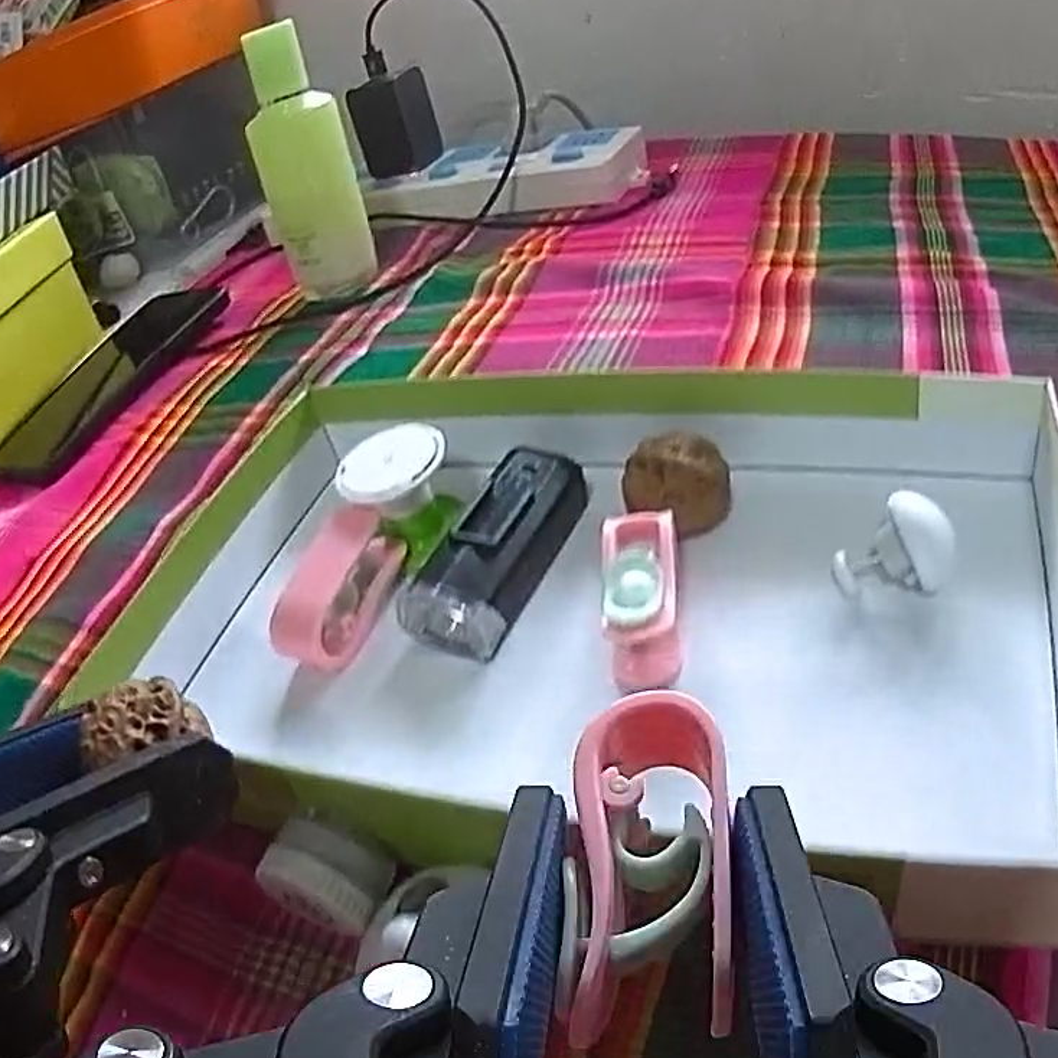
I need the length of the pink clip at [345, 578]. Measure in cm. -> 4.6 cm, roughly.
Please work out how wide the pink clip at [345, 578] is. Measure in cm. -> Approximately 2.8 cm.
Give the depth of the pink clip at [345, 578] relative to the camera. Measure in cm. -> Estimated at 23.1 cm.
